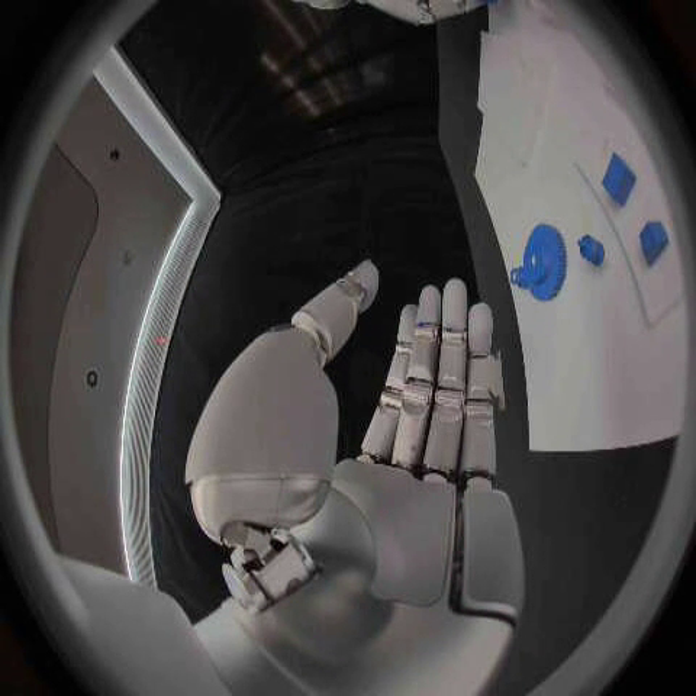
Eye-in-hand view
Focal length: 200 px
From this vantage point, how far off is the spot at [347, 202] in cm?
I'd say 85.9 cm.

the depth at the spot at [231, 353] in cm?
Roughly 84.6 cm.

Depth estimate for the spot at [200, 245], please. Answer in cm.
Estimated at 119.3 cm.

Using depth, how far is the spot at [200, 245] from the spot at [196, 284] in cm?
Best guess: 32.2 cm.

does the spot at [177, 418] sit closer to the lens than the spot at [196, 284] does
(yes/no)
Yes.

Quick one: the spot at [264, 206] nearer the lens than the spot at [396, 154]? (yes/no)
No.

